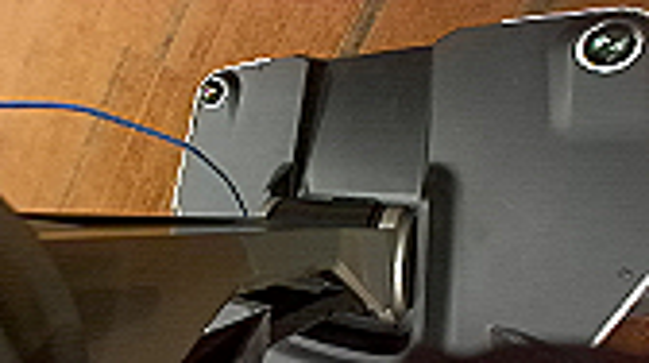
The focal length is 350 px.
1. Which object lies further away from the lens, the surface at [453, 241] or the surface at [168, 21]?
surface at [168, 21]
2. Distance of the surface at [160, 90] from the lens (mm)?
1079
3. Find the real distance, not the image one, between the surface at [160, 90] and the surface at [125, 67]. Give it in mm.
196
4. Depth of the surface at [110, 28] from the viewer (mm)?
1202
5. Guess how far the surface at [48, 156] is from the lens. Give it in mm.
1257
